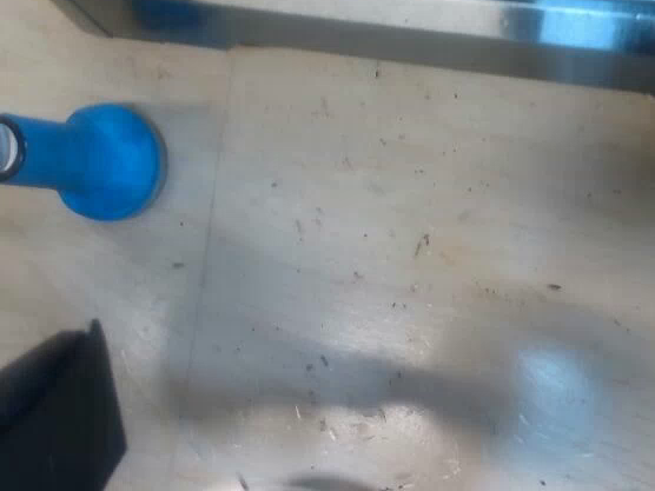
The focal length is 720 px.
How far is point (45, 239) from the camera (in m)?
0.330
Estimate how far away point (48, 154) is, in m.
0.263
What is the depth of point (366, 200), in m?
0.288
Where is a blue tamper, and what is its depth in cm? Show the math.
Location: (106, 160)
Endpoints: (84, 107), (84, 216)
Apparent span = 216 − 107 = 109 px
True span ≈ 4.6 cm
Distance from the camera = focal length × true span / apparent span = 720 × 4.6 / 109 = 30.4 cm
